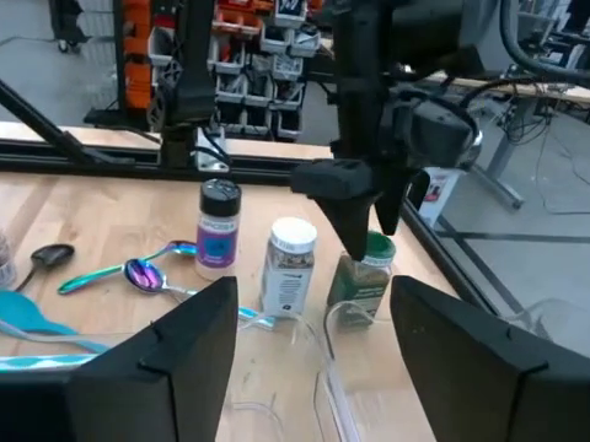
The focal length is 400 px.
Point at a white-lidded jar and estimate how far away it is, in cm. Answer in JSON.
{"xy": [288, 267], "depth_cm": 38.7}
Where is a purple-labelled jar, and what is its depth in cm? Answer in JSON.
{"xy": [218, 224], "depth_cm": 42.2}
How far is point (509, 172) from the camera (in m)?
3.171
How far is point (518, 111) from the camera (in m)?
2.632
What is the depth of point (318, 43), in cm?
212.1
